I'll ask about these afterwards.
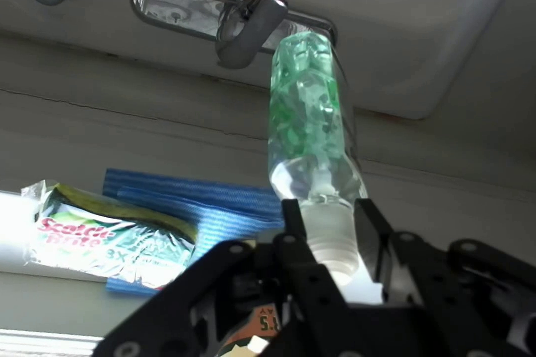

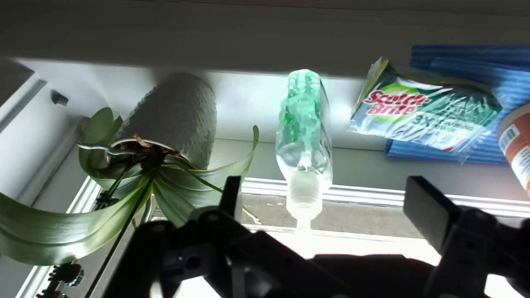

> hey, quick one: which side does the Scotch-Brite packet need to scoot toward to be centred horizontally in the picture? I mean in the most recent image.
Left
